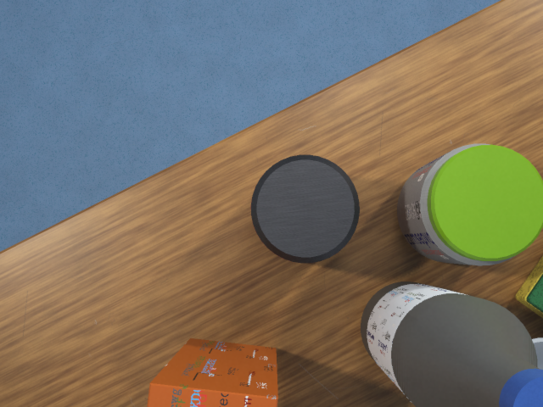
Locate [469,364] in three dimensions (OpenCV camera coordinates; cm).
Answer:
(9.7, 7.9, 34.7)

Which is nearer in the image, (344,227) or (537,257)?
(344,227)

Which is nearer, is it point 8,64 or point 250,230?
point 250,230

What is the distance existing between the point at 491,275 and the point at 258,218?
224 millimetres

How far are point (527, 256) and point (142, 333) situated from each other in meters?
0.32

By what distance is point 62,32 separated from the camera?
57.40 inches

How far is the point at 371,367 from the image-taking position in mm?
580

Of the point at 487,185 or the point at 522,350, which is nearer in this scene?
the point at 522,350

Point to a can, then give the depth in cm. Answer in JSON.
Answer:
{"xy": [305, 209], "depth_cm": 47.8}

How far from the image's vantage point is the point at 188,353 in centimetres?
50.5

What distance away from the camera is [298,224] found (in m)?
0.48

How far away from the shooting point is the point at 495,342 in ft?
1.16

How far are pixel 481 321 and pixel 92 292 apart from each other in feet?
1.09

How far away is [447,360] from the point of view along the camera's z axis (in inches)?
14.24

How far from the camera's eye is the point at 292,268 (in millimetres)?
585

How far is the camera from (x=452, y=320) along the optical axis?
0.38 metres

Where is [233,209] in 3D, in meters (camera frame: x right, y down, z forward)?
(-0.031, 0.005, 0.588)

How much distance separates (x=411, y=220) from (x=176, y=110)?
99.0cm
